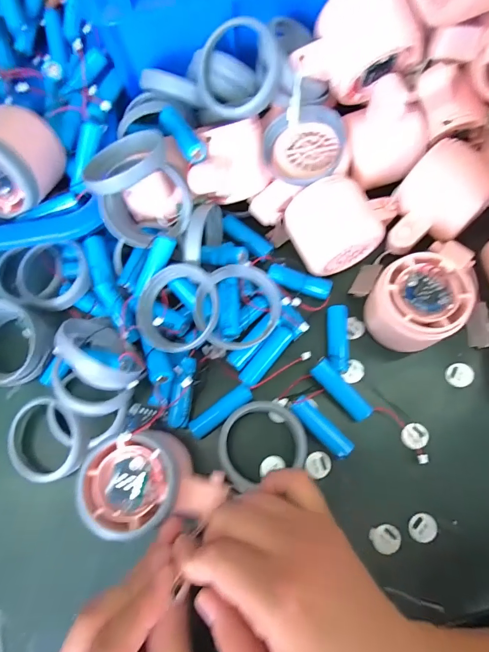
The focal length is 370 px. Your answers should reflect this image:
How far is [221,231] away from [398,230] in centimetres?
13.4

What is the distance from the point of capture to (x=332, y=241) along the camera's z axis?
26.6cm

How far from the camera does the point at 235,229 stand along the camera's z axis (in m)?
0.30

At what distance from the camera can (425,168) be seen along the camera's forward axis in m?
0.26

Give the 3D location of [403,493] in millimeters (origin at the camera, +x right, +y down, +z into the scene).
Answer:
(106, 113, 248)

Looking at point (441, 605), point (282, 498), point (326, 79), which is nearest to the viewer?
point (282, 498)

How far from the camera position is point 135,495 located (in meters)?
0.21

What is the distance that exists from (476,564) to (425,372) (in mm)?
124

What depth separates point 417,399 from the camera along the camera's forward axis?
0.27 m

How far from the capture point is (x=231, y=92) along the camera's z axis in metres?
0.27

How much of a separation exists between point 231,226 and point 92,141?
11.9 centimetres

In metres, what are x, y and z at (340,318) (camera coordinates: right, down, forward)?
(0.071, -0.005, 0.275)

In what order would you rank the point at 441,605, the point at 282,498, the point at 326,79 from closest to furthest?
the point at 282,498 < the point at 441,605 < the point at 326,79

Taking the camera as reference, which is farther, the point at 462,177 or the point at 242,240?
the point at 242,240

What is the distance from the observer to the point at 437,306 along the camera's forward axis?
23.5 centimetres

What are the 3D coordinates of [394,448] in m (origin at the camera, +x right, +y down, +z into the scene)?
(0.104, 0.085, 0.257)

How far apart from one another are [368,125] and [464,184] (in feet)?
0.26

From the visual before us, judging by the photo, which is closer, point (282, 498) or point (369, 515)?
point (282, 498)

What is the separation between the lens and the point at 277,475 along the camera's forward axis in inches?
8.11

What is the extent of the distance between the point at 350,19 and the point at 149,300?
0.754ft

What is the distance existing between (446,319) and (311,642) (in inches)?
7.22

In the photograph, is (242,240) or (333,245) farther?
(242,240)

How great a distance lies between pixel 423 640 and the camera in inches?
6.33
